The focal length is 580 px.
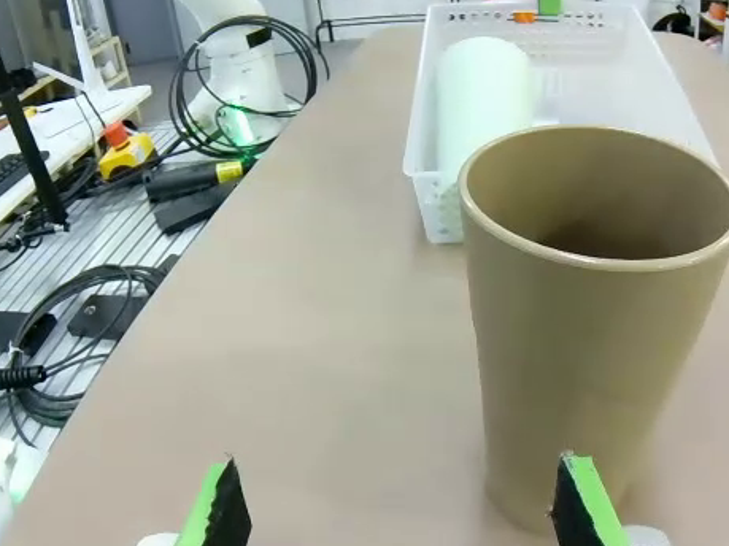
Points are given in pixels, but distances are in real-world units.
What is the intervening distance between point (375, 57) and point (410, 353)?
2.071ft

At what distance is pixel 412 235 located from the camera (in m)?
0.435

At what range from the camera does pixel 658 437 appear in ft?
0.853

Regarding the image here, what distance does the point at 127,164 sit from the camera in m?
0.906

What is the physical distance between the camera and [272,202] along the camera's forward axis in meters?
0.506

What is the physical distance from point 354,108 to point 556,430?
55.7cm

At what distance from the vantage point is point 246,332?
370 mm

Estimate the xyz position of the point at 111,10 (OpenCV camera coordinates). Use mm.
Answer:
(-2186, -2266, 4277)

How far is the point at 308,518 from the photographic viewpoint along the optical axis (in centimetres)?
25.5

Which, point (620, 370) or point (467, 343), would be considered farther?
point (467, 343)

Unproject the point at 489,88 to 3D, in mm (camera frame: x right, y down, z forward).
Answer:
(91, -138, 405)

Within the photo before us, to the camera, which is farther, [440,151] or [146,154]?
[146,154]

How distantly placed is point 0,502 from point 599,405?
50.1 centimetres

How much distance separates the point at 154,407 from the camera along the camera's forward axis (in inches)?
12.82

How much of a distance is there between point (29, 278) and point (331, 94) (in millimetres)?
506

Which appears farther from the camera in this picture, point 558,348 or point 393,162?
point 393,162

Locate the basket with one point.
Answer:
(596, 26)

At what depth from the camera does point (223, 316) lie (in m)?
0.386

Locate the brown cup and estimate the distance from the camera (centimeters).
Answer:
[596, 305], 13.7 centimeters
